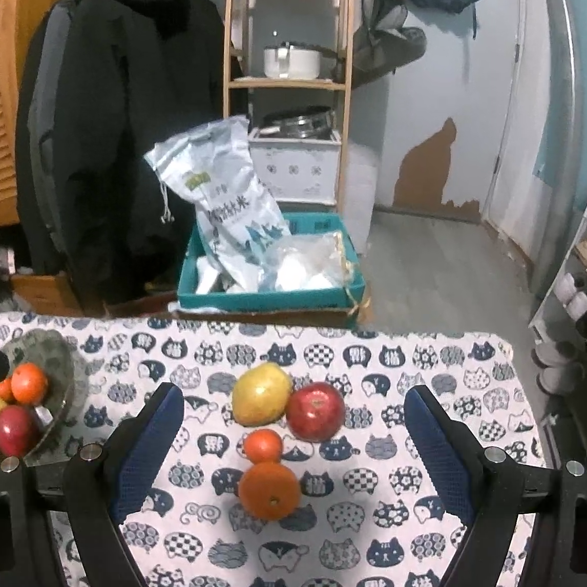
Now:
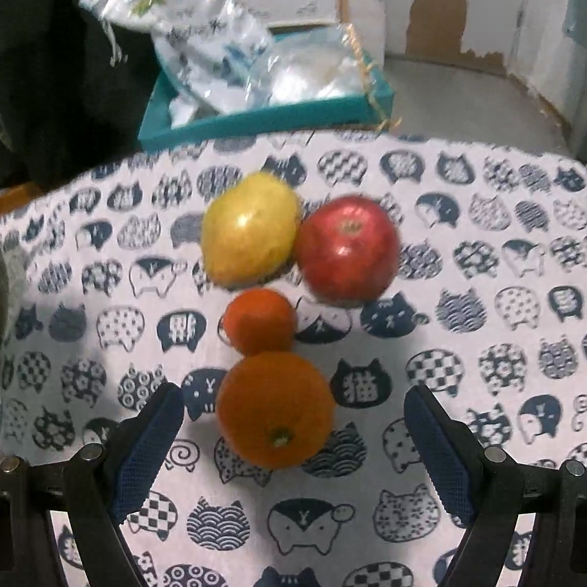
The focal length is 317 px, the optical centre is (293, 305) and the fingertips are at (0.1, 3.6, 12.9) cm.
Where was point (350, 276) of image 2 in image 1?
[314, 428]
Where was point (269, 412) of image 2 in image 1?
[269, 486]
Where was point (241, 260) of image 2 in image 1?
[257, 413]
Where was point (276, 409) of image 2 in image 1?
[274, 485]
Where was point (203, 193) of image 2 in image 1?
[230, 360]
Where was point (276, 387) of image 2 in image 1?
[273, 477]
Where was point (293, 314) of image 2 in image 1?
[281, 443]
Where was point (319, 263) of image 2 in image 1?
[298, 419]
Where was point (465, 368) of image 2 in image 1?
[380, 479]
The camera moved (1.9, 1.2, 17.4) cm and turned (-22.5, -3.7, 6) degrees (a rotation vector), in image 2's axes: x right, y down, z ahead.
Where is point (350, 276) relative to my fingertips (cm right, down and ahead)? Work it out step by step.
Match in image 1: (314, 428)
Lens distortion: too large to triangulate
Depth by eye ≈ 17.6 cm
Right of the camera = (x - centre x) × depth / focal length = (350 - 293) × 17.6 / 317 = 3.2 cm
Down from the camera = (y - centre y) × depth / focal length = (276 - 305) × 17.6 / 317 = -1.6 cm
From the fingertips = (right, down, depth) - fingertips = (3.2, -1.6, 17.6) - (0.1, 3.6, 12.9) = (3.1, -5.2, 4.7) cm
Between the fingers? no
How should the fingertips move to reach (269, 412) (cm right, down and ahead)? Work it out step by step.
Match in image 1: (269, 486)
Lens distortion: too large to triangulate
Depth by eye ≈ 14.1 cm
Right of the camera ≈ -1.1 cm
Down from the camera ≈ 5.0 cm
From the fingertips = (right, down, depth) - fingertips = (-1.1, 5.0, 14.1) - (0.1, 3.6, 12.9) = (-1.2, 1.4, 1.2) cm
Between the fingers? maybe
